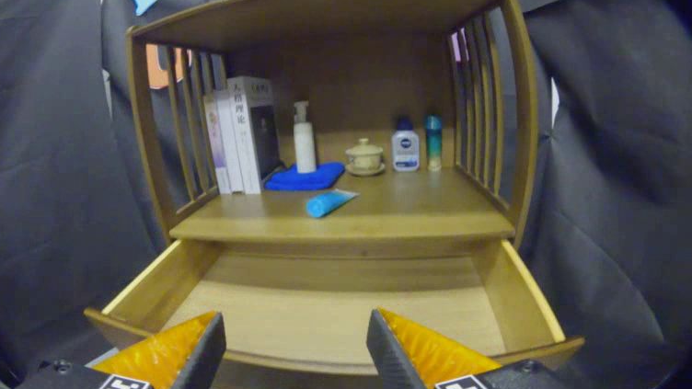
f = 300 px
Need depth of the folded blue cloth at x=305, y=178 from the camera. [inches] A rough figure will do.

About 24 inches.

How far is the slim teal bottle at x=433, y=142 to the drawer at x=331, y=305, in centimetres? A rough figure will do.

About 47 centimetres.

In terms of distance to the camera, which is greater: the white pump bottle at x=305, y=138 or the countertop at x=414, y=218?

The white pump bottle.

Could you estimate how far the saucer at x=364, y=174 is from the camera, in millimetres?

About 644 millimetres.

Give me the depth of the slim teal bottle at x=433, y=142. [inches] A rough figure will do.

About 26 inches.

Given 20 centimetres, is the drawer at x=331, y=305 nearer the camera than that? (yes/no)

No.

